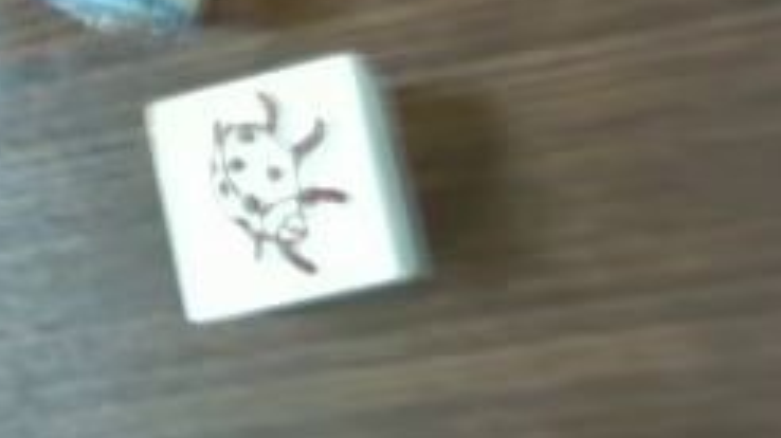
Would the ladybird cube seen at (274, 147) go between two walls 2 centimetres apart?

no

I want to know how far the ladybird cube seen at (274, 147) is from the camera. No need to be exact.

0.13 metres

